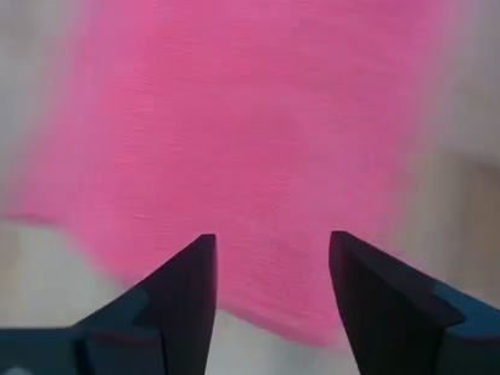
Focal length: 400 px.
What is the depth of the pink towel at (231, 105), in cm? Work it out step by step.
Actual span ≈ 16.1 cm
Edges: (67, 56), (406, 158)
Span in the image = √((406 - 67)² + (158 - 56)²) = 354 px
Depth = focal length · actual span / span in the image = 400 · 16.1 / 354 = 18.2 cm
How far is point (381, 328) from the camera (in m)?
0.07
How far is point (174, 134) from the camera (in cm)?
17.9
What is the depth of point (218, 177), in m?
0.17
